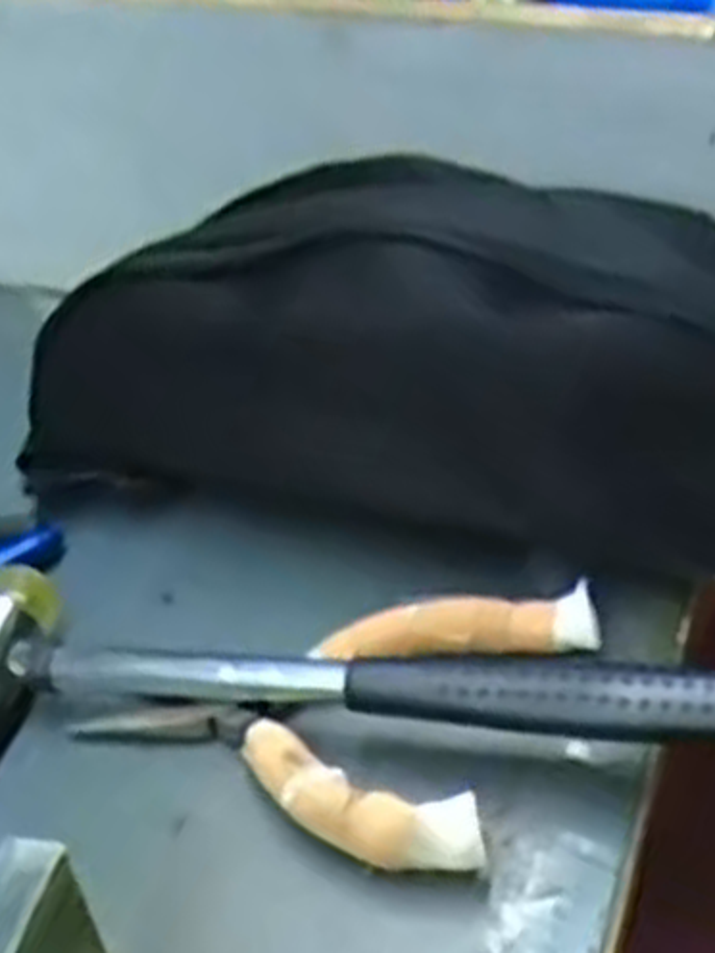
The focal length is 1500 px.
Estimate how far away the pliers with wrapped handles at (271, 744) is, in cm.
42.1
